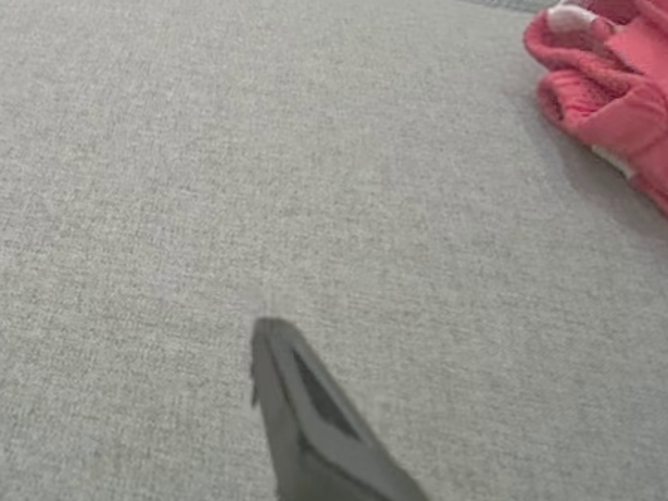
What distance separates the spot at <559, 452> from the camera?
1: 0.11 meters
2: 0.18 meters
2
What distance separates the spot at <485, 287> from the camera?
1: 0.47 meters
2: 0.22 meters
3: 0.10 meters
2
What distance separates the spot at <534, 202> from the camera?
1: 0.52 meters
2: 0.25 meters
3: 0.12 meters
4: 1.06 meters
2
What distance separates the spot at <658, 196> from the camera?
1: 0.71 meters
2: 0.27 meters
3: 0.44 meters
2
